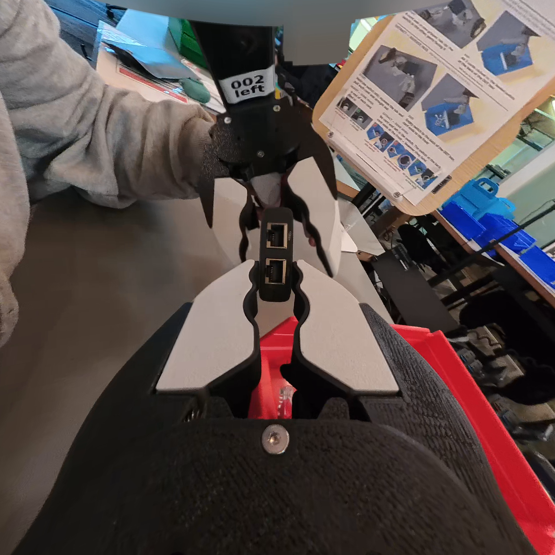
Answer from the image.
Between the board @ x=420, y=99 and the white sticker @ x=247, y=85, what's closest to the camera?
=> the white sticker
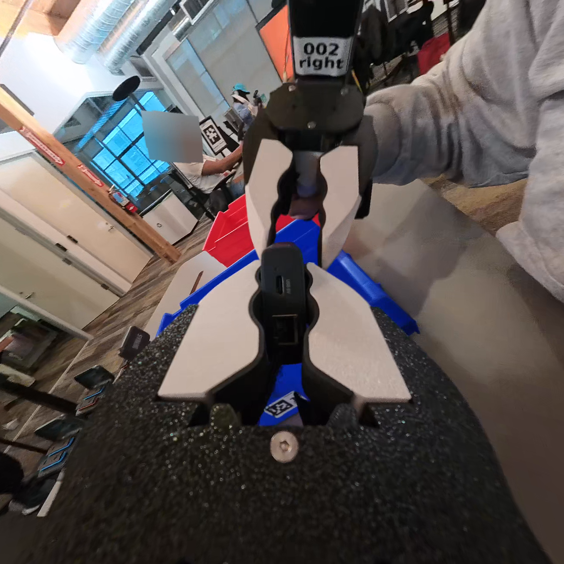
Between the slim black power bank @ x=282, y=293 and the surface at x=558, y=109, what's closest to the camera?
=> the slim black power bank @ x=282, y=293
